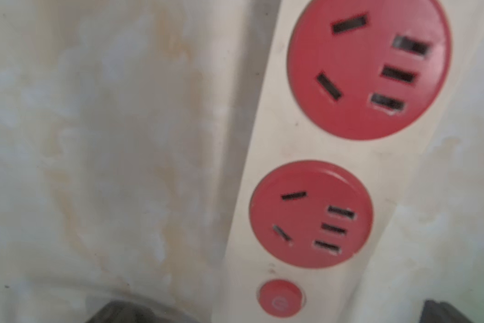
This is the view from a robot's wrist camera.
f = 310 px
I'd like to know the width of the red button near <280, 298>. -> Probably around 1.6 cm.
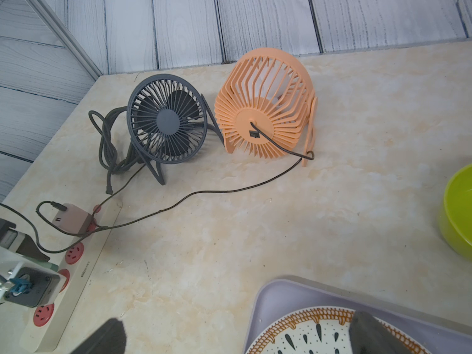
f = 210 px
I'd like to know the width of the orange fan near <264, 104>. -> Probably around 14.4 cm.
